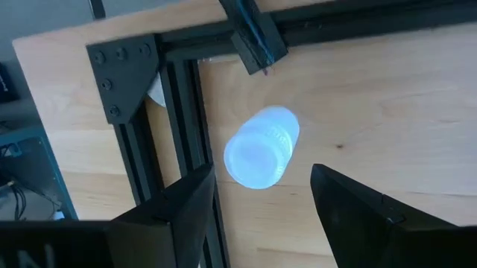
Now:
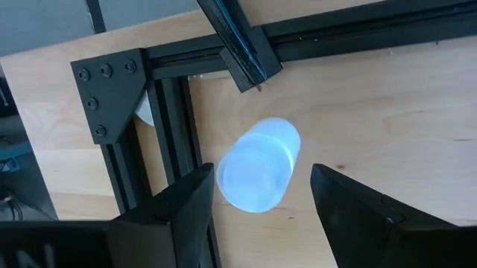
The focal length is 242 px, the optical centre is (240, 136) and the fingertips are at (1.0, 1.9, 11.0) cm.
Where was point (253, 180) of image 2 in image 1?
[257, 160]
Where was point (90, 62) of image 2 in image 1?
[106, 45]
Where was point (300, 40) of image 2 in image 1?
[306, 26]
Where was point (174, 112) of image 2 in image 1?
[185, 94]
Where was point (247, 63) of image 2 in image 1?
[256, 47]
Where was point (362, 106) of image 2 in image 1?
[362, 89]
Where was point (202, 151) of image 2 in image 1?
[210, 132]
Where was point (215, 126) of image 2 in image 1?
[223, 108]
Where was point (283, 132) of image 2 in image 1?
[284, 119]
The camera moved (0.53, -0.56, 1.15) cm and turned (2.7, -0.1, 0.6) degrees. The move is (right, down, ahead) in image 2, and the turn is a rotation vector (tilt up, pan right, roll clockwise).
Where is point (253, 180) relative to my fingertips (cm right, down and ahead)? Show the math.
Match in image 1: (257, 160)
Lens distortion: small
With the camera's turn undone = (257, 160) rotated by (-2.7, 0.1, -0.6) degrees = (258, 171)
Parallax in y = 171 - 180 = -9 px, too small to triangulate
Depth by eye ≈ 10.8 cm
Right of the camera = (x - centre x) × depth / focal length = (253 - 240) × 10.8 / 242 = 0.6 cm
Down from the camera = (y - centre y) × depth / focal length = (180 - 136) × 10.8 / 242 = 2.0 cm
Offset = (right, down, depth) - fingertips = (0.6, 2.0, 10.8) - (1.0, 1.9, 11.0) = (-0.4, 0.1, -0.2) cm
Between the fingers? yes
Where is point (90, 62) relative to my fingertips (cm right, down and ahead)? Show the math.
Match in image 1: (106, 45)
Lens distortion: small
With the camera's turn undone = (106, 45) rotated by (-2.7, 0.1, -0.6) degrees = (108, 59)
Parallax in x = 108 - 90 = 18 px
Pixels from centre = 108 - 240 = -132 px
Depth = (focal length × move right - pixels from centre × move ahead) / parallax = (242 × 0.53 - (-132) × 1.15) / 18 = (128.26 - (-151.8)) / 18 = 280.06 / 18 = 15.6 cm
Right of the camera = (x - centre x) × depth / focal length = (90 - 240) × 15.6 / 242 = -9.7 cm
Down from the camera = (y - centre y) × depth / focal length = (62 - 136) × 15.6 / 242 = -4.8 cm
Offset = (right, down, depth) - fingertips = (-9.7, -4.8, 15.6) - (1.0, 1.9, 11.0) = (-10.7, -6.7, 4.6) cm
Between the fingers? no
